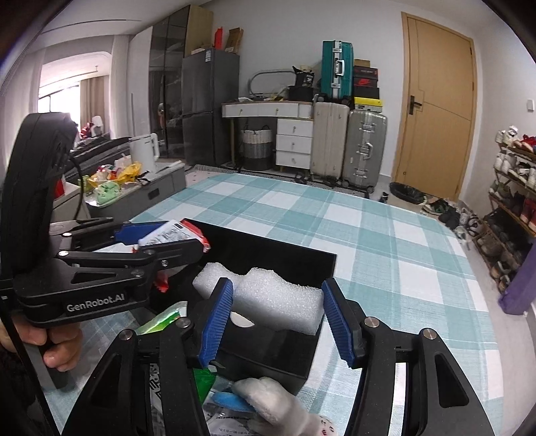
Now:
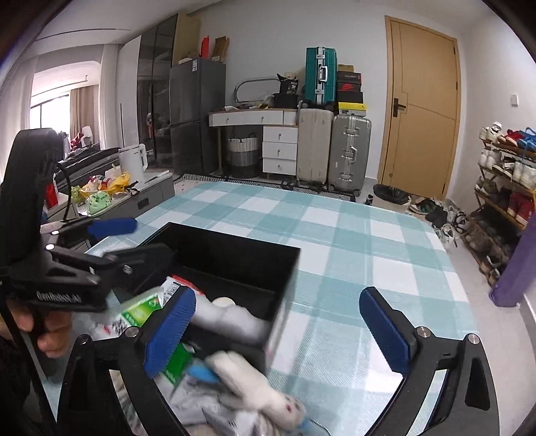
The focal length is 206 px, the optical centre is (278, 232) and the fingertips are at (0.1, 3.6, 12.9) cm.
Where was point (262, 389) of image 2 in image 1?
[299, 416]
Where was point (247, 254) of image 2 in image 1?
[275, 259]
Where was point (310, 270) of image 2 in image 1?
[338, 275]
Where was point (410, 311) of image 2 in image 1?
[435, 320]
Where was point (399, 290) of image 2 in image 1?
[424, 298]
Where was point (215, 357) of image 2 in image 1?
[245, 384]
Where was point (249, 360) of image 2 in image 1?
[285, 387]
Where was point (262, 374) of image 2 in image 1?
[298, 399]
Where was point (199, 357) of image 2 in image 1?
[223, 376]
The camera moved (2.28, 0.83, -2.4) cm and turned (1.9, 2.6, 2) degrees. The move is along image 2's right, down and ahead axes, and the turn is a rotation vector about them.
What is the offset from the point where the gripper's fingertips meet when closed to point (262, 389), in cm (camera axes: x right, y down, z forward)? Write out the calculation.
In image 1: (299, 416)
Lens distortion: too large to triangulate
Depth by eye ≈ 10.5 cm
Right of the camera ≈ -1.0 cm
Down from the camera ≈ 10.2 cm
From the fingertips = (right, down, depth) - fingertips = (-1.0, 10.2, 10.5) - (0.1, 3.6, 12.9) = (-1.1, 6.6, -2.4) cm
Between the fingers? no
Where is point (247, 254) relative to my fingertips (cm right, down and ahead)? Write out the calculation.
In image 1: (275, 259)
Lens distortion: small
Without the rotation = (275, 259) rotated by (-1.9, -2.6, -2) degrees = (267, 266)
Shift in x = 267 - 247 = 20 px
Pixels from centre = 267 - 278 = -11 px
Depth = (focal length * move right - pixels from centre * move ahead) / shift = (206 * 2.28 - (-11) * (-2.4)) / 20 = (469.68 - 26.4) / 20 = 443.28 / 20 = 22.2 cm
Right of the camera = (x - centre x) * depth / focal length = (247 - 278) * 22.2 / 206 = -3.3 cm
Down from the camera = (y - centre y) * depth / focal length = (254 - 232) * 22.2 / 206 = 2.4 cm
From the fingertips = (right, down, depth) - fingertips = (-3.3, 2.4, 22.2) - (0.1, 3.6, 12.9) = (-3.4, -1.2, 9.3) cm
Between the fingers? no
